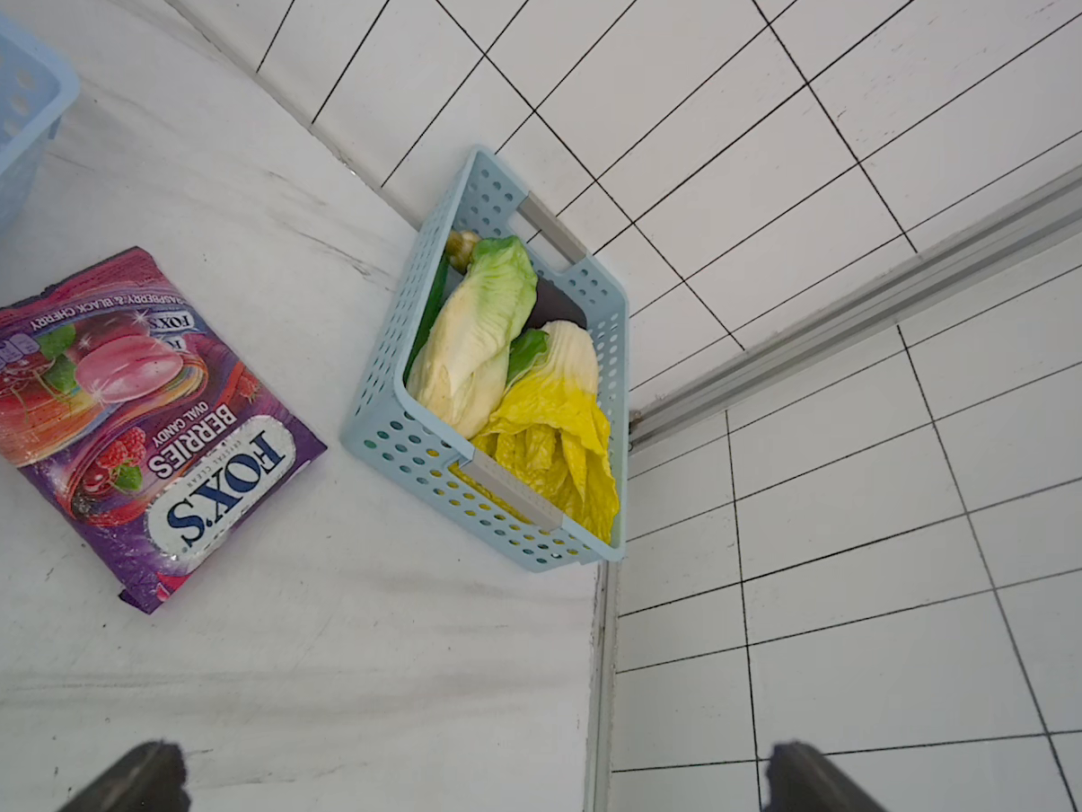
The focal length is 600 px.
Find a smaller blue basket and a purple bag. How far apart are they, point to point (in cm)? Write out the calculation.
Smaller blue basket: pixel (383, 415), depth ≈ 36.9 cm
Purple bag: pixel (115, 415), depth ≈ 29.7 cm
Difference across the image ≈ 12.1 cm
Depth difference = 36.9 − 29.7 = 7.2 cm
Total distance = √(difference across the image² + depth difference²) = √(12.1² + 7.2²) = 14.1 cm
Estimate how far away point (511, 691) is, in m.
0.427
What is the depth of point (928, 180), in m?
0.476
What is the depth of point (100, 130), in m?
0.381
